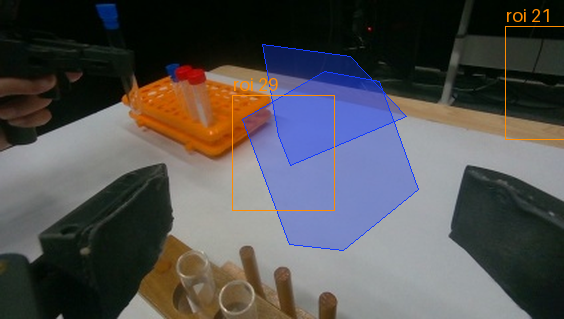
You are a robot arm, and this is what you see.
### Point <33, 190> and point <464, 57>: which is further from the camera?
point <464, 57>

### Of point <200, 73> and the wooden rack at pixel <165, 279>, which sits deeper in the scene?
point <200, 73>

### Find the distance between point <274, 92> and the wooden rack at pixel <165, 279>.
about 43.9 cm

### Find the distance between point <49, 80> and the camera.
about 26.4 cm

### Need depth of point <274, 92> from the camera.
about 55.0 cm

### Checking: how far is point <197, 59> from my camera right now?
about 149.1 cm

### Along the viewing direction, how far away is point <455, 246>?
about 25.1 cm

